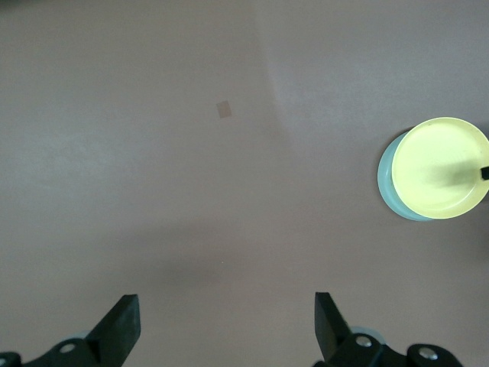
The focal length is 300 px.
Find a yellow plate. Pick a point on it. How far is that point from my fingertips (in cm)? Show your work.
Where the fingertips would meet: pixel (228, 298), depth ≈ 16.4 cm
Yellow plate: pixel (440, 157), depth ≈ 54.4 cm
Forward = object depth - fingertip depth = 54.4 - 16.4 = 38.0 cm
Right of the fingertips ≈ 36.9 cm
Down from the fingertips ≈ -11.7 cm
Straight-line distance = √(forward² + right² + down²) = √(38.0² + 36.9² + (-11.7)²) = 54.2 cm
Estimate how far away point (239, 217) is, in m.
0.592
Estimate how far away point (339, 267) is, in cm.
59.5
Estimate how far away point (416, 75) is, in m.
0.551
